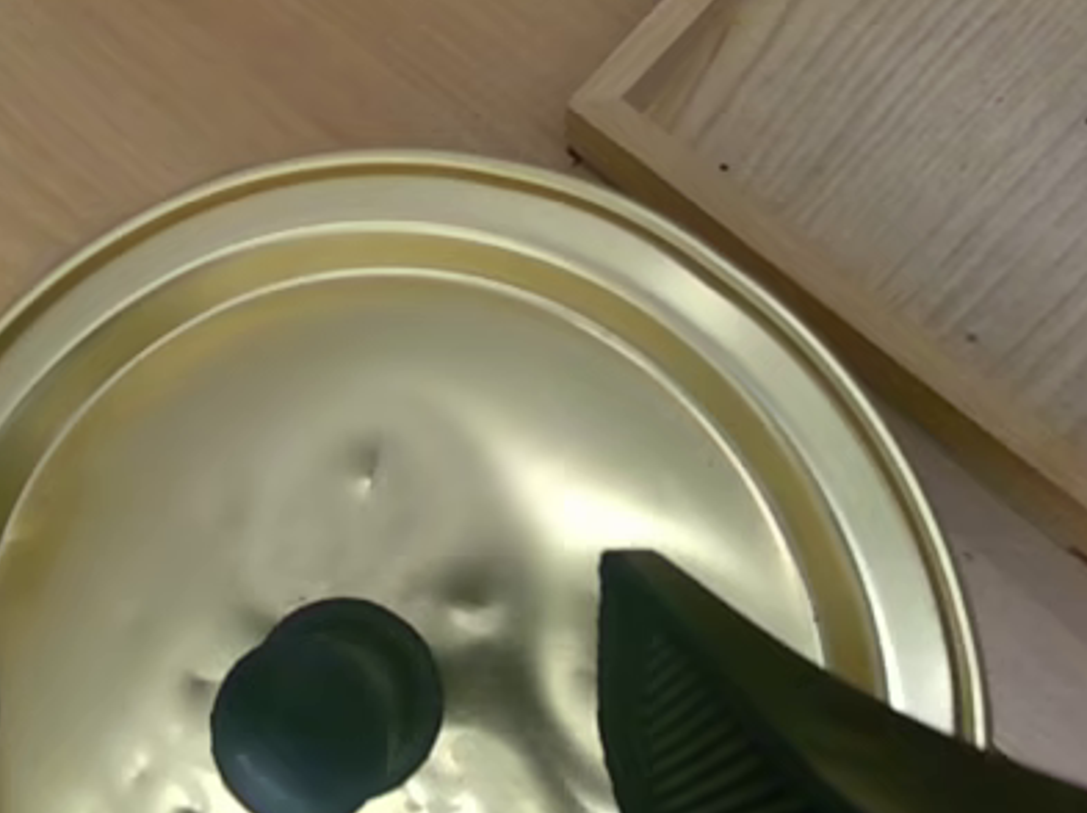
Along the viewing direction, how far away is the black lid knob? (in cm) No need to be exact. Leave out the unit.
13

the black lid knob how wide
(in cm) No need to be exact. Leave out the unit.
3

